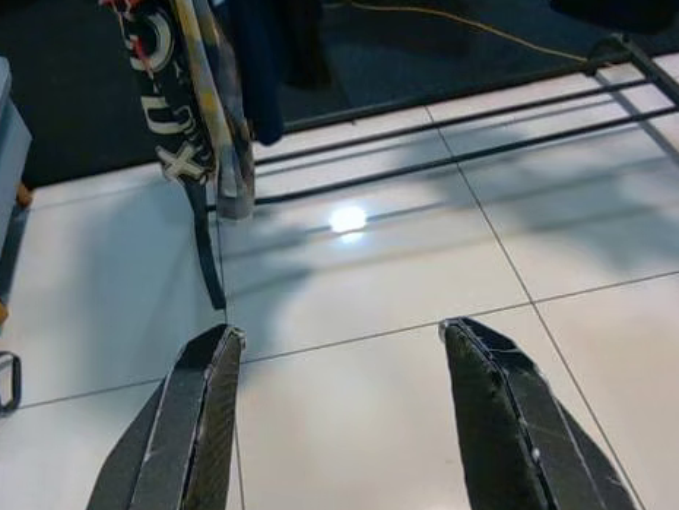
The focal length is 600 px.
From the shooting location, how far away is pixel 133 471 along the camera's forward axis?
0.236 ft

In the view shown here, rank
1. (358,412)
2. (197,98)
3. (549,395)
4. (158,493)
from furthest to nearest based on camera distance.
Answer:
1. (358,412)
2. (197,98)
3. (549,395)
4. (158,493)

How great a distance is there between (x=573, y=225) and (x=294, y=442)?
24.21 inches

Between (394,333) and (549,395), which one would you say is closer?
(549,395)

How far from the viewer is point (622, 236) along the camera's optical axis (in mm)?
1038

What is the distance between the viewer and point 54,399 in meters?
0.975

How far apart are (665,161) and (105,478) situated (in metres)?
1.284

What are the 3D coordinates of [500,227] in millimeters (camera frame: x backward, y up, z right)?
(-1095, 51, 291)

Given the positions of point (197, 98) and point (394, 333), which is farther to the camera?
point (394, 333)

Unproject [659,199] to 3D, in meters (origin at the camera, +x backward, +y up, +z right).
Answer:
(-1.090, 0.100, 0.573)

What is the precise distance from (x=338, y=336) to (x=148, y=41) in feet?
1.782

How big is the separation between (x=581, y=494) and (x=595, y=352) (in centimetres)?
90.0

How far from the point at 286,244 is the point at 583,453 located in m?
1.072

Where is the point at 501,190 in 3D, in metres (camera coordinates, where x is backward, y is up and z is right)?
(-1.159, 0.124, 0.311)

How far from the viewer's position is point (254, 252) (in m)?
1.137

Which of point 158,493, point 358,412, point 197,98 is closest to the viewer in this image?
point 158,493

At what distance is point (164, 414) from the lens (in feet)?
0.261

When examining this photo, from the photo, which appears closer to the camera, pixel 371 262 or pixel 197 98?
pixel 197 98

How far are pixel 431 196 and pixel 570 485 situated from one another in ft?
3.699

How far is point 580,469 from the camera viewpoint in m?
0.073

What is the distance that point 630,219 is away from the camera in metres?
1.063

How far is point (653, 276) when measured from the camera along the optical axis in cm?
97.2

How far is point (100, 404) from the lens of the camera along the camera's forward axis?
0.960 m
